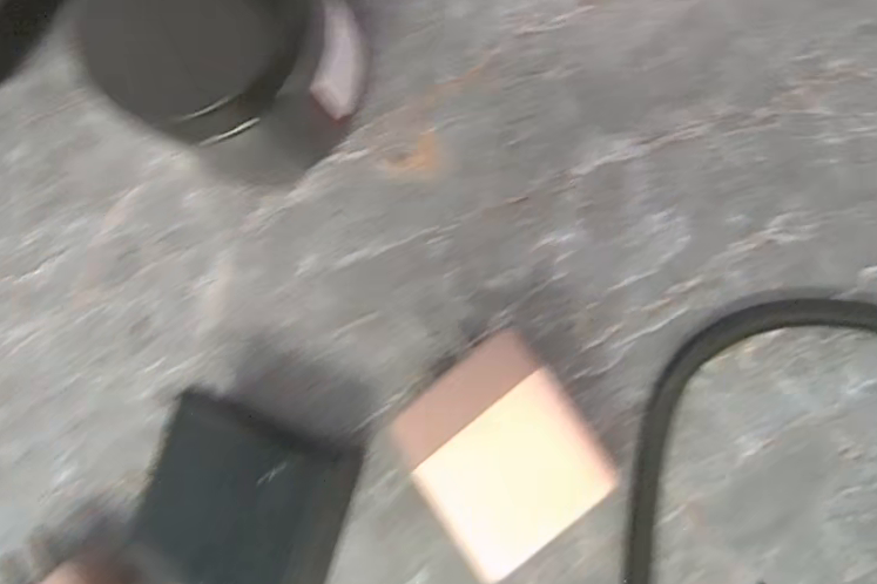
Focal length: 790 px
Sweeping your eyes right to left across the picture, which one do you see second, the black plug near (241, 506) or the dropped plug near (500, 459)? The black plug.
If I drag the dropped plug near (500, 459) straight toward the black plug near (241, 506), which way does it move in the image, left or right? Left.
